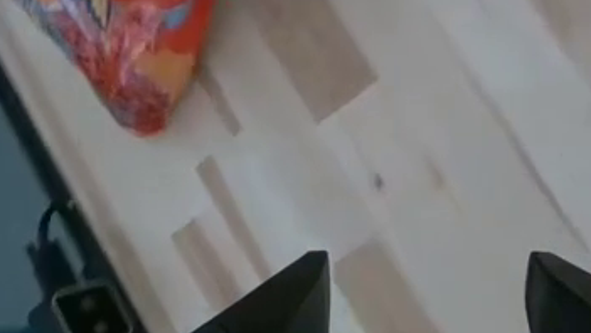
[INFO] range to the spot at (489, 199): 28 cm
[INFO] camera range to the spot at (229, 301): 36 cm
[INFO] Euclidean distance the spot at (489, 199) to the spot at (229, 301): 18 cm
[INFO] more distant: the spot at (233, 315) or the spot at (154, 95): The spot at (154, 95)
